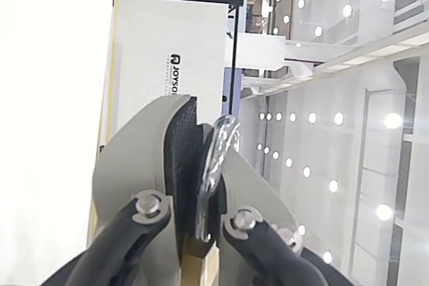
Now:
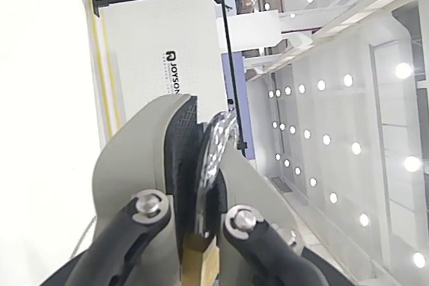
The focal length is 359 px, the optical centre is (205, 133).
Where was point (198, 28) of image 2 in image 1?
[206, 38]
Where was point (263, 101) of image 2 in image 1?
[253, 121]
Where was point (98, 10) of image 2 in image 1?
[114, 0]
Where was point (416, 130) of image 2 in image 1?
[394, 180]
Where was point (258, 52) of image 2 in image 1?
[258, 73]
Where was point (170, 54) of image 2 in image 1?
[175, 57]
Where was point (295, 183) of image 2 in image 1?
hidden
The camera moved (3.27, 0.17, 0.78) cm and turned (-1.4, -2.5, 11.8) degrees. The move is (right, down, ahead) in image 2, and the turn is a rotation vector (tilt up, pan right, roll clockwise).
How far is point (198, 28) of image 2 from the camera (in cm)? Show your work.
Same point in image 1: (206, 38)
Lens distortion: small
Corrected for the turn = (206, 38) rotated by (1.4, 2.5, -11.8) degrees = (201, 29)
Disparity in x = 201 - 198 = 3 px, too small to triangulate
Depth by eye ≈ 316.4 cm
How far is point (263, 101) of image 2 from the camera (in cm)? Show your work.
Same point in image 1: (253, 121)
Lens distortion: small
Corrected for the turn = (253, 121) rotated by (1.4, 2.5, -11.8) degrees = (265, 101)
Disparity in x = 265 - 263 = 2 px, too small to triangulate
Depth by eye ≈ 693.3 cm
